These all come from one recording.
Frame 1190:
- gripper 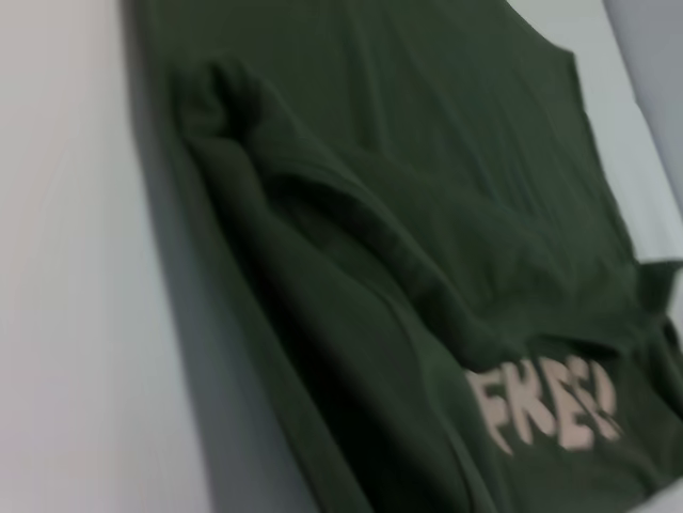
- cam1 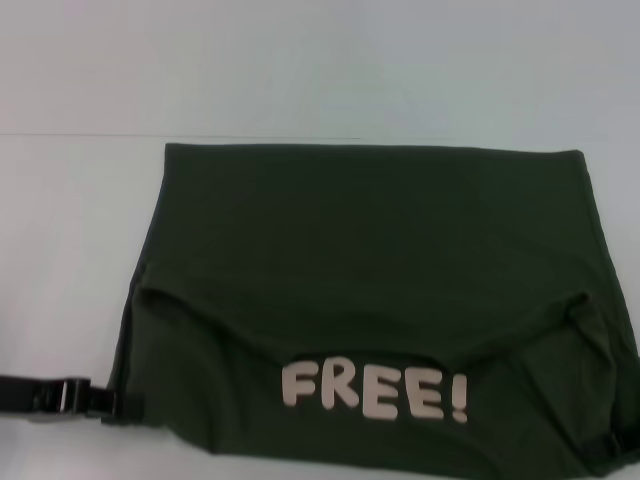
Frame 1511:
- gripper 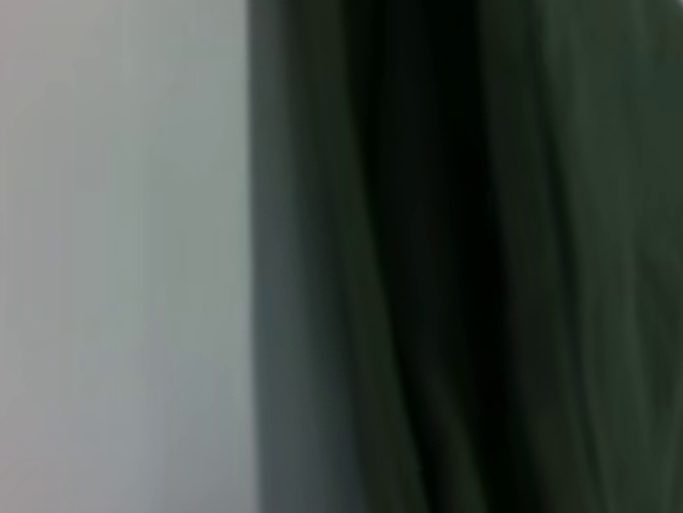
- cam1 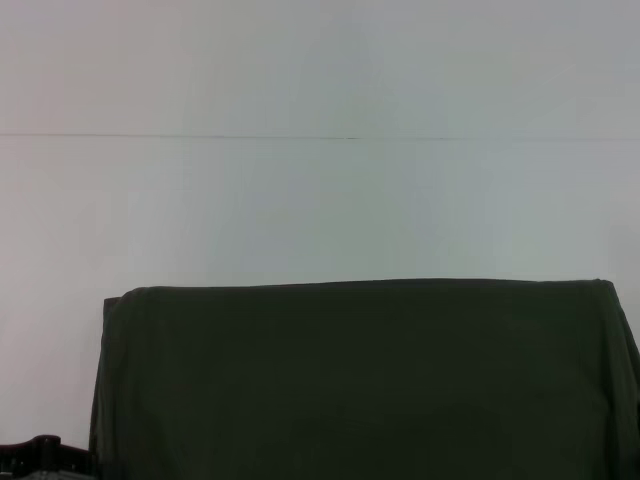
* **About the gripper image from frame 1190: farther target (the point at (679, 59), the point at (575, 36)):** the point at (679, 59)
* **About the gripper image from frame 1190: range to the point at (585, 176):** 57.6 cm
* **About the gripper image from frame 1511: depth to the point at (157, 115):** 17.5 cm
